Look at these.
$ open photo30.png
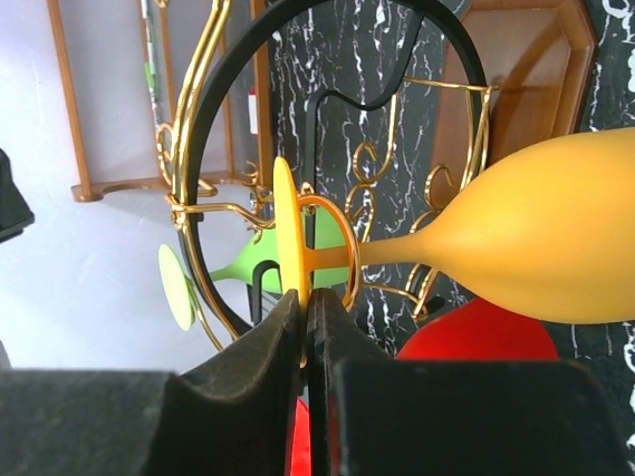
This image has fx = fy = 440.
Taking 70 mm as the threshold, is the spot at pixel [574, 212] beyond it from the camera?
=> Yes
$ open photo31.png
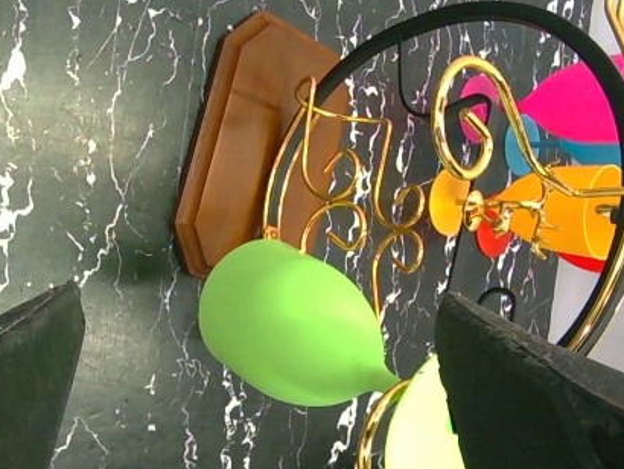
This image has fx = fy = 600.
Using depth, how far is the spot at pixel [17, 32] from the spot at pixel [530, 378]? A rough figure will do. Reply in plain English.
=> Just about 372 mm.
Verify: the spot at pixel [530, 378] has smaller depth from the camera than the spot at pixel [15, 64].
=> Yes
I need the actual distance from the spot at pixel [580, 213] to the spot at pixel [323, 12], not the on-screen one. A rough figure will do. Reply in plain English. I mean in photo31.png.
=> roughly 277 mm
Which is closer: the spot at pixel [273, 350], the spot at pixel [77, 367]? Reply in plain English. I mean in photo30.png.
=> The spot at pixel [273, 350] is closer to the camera.
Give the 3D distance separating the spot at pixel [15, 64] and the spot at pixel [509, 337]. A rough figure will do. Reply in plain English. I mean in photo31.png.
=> Looks like 356 mm.
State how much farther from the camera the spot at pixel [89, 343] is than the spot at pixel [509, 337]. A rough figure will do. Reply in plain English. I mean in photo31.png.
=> By about 301 mm.
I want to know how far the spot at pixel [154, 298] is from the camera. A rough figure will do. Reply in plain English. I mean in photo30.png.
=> Looks like 891 mm.
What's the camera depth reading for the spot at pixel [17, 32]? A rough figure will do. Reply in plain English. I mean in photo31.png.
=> 358 mm or so.
